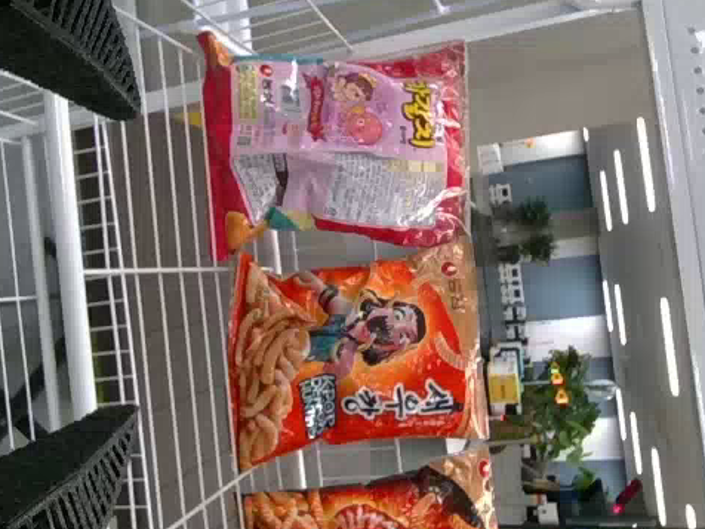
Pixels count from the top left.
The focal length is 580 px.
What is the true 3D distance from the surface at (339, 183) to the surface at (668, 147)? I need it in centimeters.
25.6 centimeters
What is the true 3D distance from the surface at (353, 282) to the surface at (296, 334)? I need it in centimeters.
6.2 centimeters
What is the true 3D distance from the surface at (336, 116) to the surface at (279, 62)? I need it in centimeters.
6.2 centimeters
